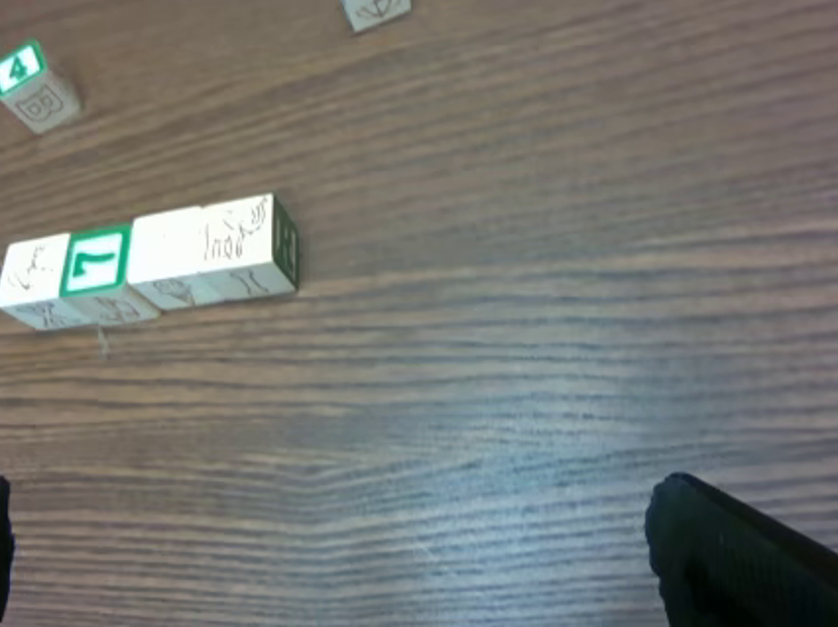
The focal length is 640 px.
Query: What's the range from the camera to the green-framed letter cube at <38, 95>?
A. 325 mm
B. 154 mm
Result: A. 325 mm
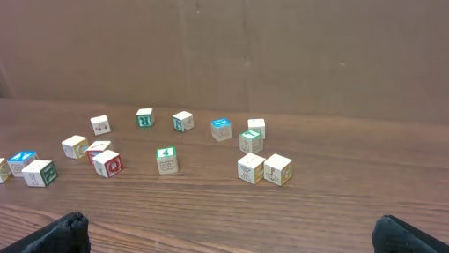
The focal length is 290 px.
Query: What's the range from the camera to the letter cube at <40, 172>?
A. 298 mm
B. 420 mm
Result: B. 420 mm
